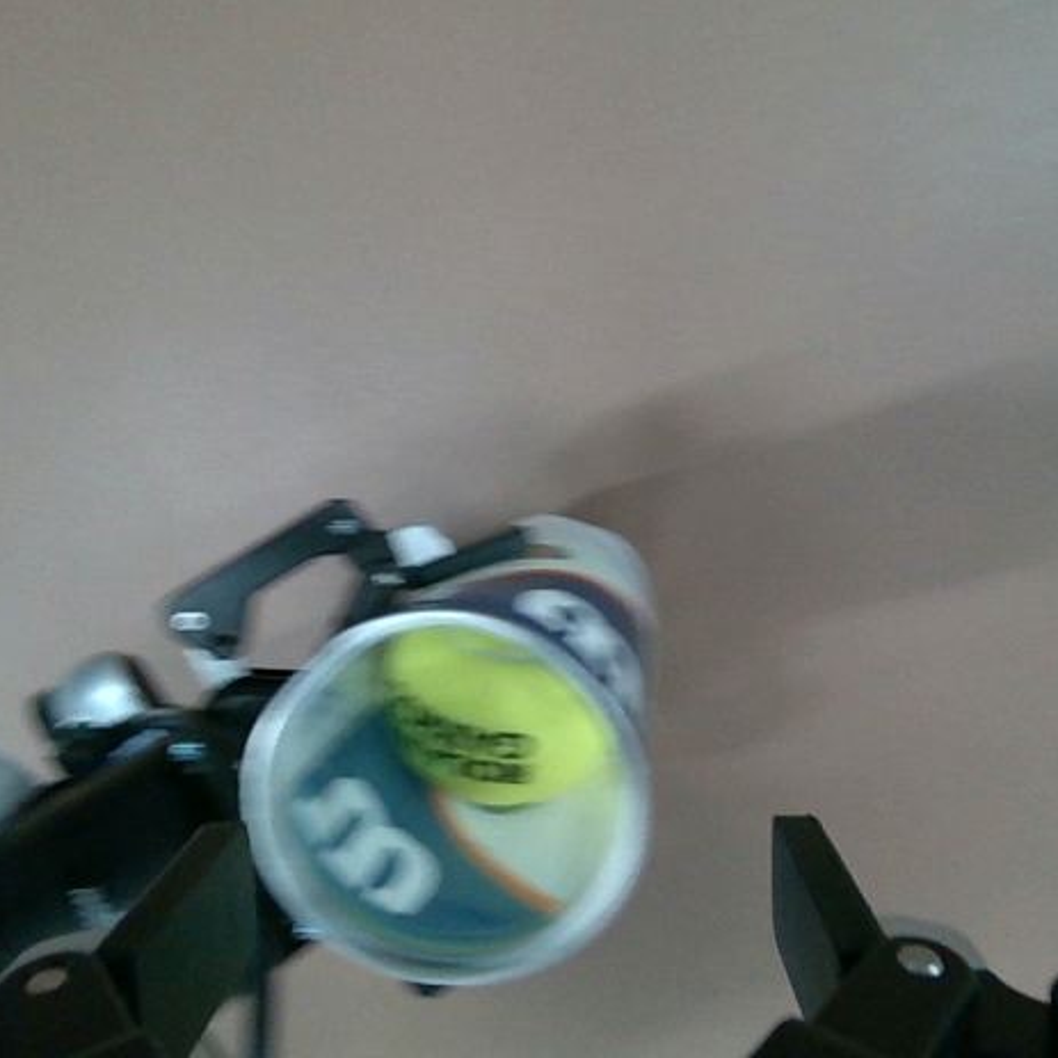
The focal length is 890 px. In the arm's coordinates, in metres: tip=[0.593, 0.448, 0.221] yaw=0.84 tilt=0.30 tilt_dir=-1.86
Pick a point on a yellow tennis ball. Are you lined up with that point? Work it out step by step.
Yellow tennis ball: pixel (490, 716)
Spot straight below the gripper: (573, 730)
Error right in the picture ~ -0.021 m
Error up in the picture ~ 0.000 m
Picture right, in the arm's axes = (cos(yaw), sin(yaw)) = (cos(0.84), sin(0.84)) = (0.667, 0.745)
Picture up, in the arm's axes = (-sin(yaw), cos(yaw)) = (-0.745, 0.667)
Move = error right * picture right + error up * picture up = -0.021 * (0.667, 0.745) + 0.000 * (-0.745, 0.667) = (-0.014, -0.016) m
Target = tip + move = (0.593, 0.448) + (-0.014, -0.016) = (0.579, 0.432) m
Length of the move = sqrt((-0.014)**2 + (-0.016)**2) = 0.021 m
Lined up (within 0.02 m)? 0.021 >= 0.02, so no
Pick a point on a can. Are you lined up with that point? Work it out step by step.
Can: pixel (350, 842)
Spot straight below the gripper: (573, 730)
Error right in the picture ~ -0.047 m
Error up in the picture ~ -0.024 m
Picture right, in the arm's axes = (cos(yaw), sin(yaw)) = (cos(0.84), sin(0.84)) = (0.667, 0.745)
Picture up, in the arm's axes = (-sin(yaw), cos(yaw)) = (-0.745, 0.667)
Move = error right * picture right + error up * picture up = -0.047 * (0.667, 0.745) + (-0.024) * (-0.745, 0.667) = (-0.013, -0.051) m
Target = tip + move = (0.593, 0.448) + (-0.013, -0.051) = (0.580, 0.397) m
Length of the move = sqrt((-0.013)**2 + (-0.051)**2) = 0.053 m
Lined up (within 0.02 m)? 0.053 >= 0.02, so no
